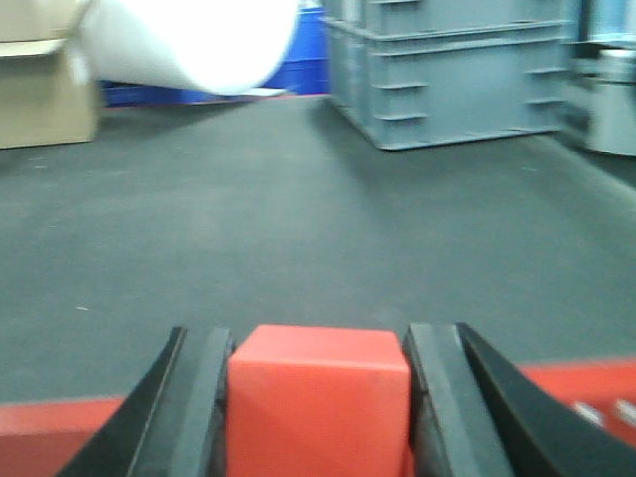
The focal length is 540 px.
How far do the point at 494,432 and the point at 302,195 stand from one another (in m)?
0.887

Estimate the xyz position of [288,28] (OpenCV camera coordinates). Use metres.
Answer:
(-0.089, -0.637, 1.629)

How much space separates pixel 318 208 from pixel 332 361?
0.817 m

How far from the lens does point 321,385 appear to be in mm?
98

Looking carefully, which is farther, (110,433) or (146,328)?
(146,328)

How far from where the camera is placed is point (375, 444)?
99 mm

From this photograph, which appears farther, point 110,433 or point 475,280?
point 475,280

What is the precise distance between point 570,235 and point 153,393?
2.628 feet

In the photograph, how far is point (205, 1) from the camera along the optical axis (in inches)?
52.53

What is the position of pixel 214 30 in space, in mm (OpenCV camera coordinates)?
(-264, -533, 1376)

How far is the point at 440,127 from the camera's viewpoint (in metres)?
1.140

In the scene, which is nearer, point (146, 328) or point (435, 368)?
point (435, 368)

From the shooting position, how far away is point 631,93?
3.353 feet

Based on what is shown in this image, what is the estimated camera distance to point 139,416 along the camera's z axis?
84 millimetres

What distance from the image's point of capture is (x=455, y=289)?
0.676 metres

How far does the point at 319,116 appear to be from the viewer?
4.764 ft

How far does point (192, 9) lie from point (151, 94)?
16.41 inches

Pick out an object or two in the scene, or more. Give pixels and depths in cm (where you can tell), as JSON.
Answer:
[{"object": "table", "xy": [578, 380]}, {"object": "block", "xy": [319, 419], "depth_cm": 10.0}, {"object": "cardboard box", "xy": [15, 89], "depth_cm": 121.7}]
